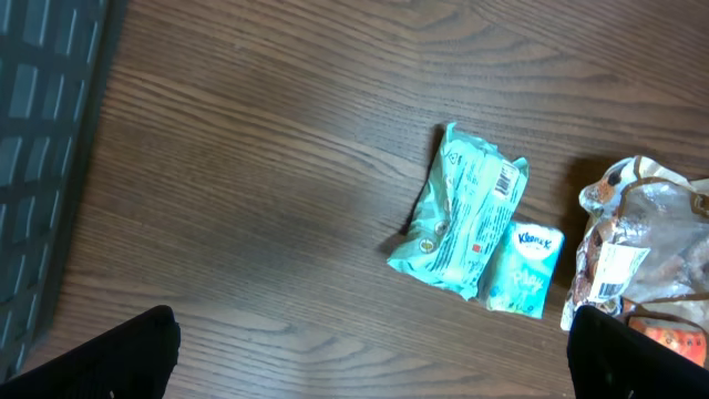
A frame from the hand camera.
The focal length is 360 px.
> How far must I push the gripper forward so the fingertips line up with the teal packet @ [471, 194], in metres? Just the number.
0.177
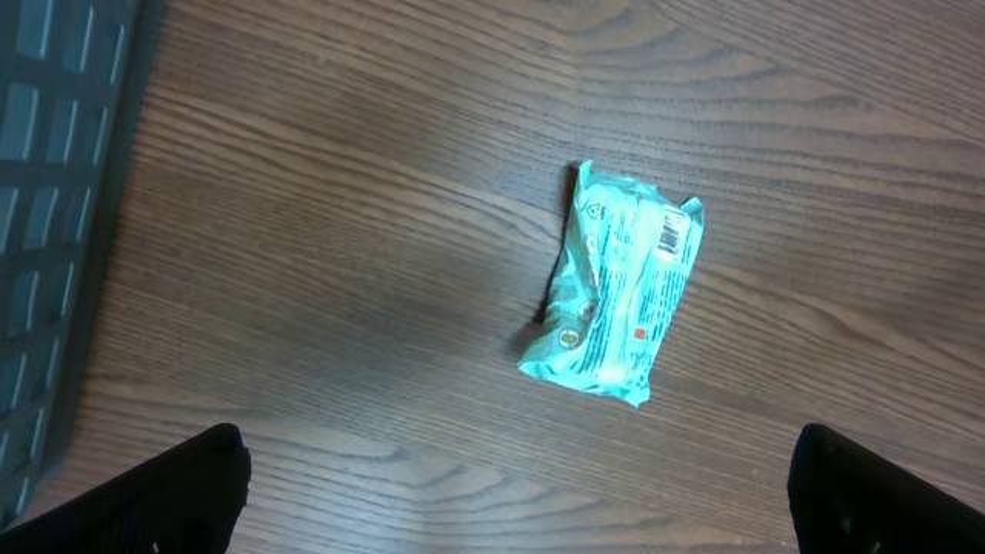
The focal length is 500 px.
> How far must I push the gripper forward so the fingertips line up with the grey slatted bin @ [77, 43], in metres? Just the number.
0.138
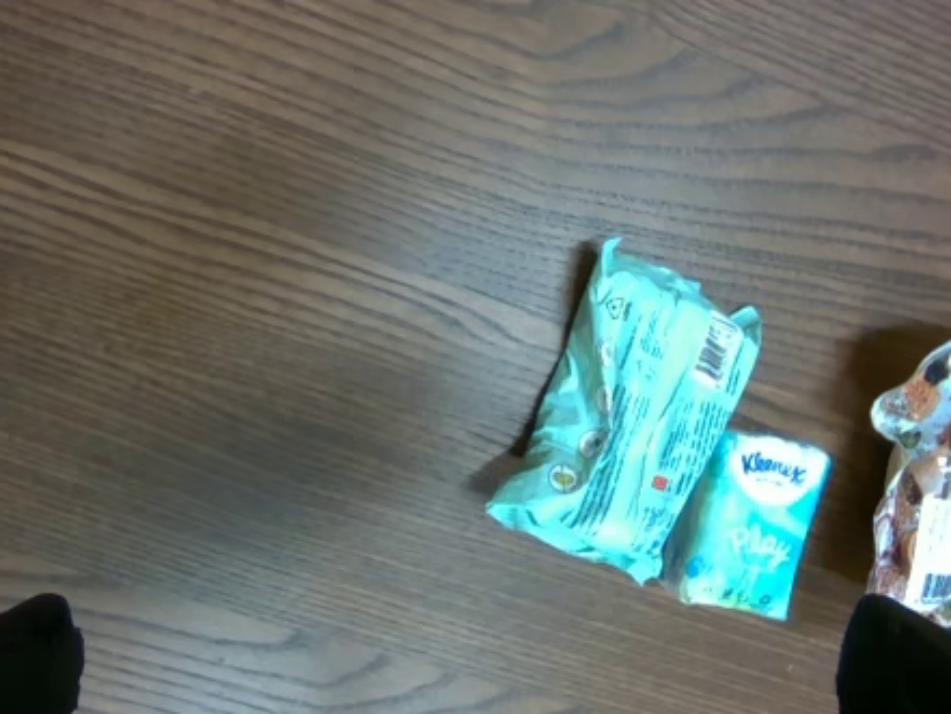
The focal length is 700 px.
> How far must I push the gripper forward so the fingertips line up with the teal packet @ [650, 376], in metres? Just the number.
0.178
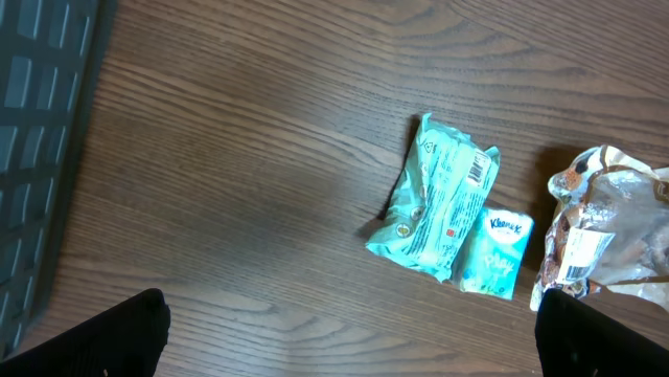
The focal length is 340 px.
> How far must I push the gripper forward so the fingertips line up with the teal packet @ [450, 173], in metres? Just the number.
0.180
